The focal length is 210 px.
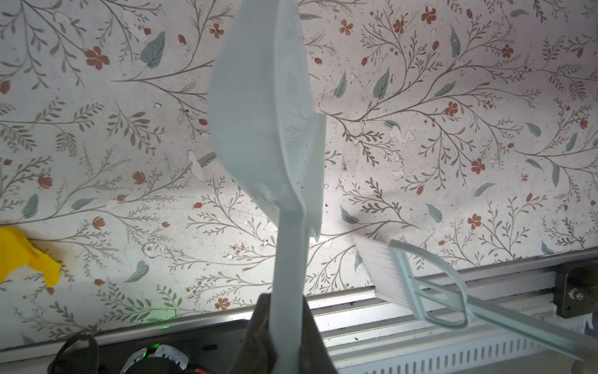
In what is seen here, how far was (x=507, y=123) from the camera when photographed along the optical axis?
0.817 feet

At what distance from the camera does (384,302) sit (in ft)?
0.848

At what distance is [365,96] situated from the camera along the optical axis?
0.736 ft

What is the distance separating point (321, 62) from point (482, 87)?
191mm

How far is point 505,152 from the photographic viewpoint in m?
0.253

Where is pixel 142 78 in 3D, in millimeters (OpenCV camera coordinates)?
(-129, -94, 196)

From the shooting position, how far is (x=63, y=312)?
0.211m

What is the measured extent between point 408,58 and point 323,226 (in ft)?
0.638

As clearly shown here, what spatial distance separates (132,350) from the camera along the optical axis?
0.185m

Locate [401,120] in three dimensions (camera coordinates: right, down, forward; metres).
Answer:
(0.134, -0.068, 0.232)

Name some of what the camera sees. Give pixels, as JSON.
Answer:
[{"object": "yellow scrap", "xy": [22, 252]}, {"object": "dustpan", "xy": [258, 113]}]

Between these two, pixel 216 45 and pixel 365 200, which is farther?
pixel 365 200

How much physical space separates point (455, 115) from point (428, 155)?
52 millimetres

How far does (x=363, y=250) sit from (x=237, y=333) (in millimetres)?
169

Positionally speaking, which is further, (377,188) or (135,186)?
(377,188)

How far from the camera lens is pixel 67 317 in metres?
0.213

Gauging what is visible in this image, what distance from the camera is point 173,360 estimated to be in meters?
0.189
